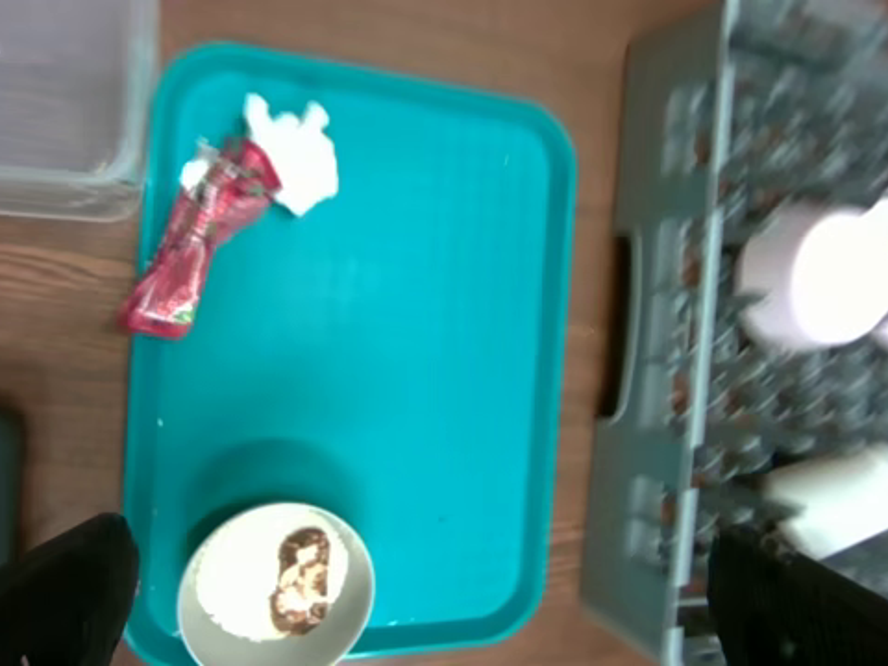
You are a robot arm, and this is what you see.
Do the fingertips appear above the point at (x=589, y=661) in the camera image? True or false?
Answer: True.
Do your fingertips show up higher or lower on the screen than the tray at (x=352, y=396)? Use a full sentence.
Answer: In the picture, the fingertips appear lower than the tray at (x=352, y=396).
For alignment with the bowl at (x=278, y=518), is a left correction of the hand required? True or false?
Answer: true
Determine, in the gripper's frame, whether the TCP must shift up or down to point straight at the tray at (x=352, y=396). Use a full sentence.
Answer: For pointing at the tray at (x=352, y=396), the required vertical shift in the gripper's frame is down.
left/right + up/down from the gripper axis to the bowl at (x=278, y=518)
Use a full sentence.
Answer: In the gripper's frame, pointing the fingers straight at the bowl at (x=278, y=518) calls for a shift of 98 millimetres to the left and 215 millimetres down.
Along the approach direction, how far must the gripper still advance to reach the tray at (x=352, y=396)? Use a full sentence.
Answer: Measured along the approach axis, the fingertips are short of the tray at (x=352, y=396) by 299 millimetres.
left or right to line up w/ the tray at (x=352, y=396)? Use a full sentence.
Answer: To grasp the tray at (x=352, y=396), the jaws have to slide left.
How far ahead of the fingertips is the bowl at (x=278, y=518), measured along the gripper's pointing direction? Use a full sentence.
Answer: Moving straight along its axis, the tool tip reaches the level of the bowl at (x=278, y=518) after 236 millimetres.
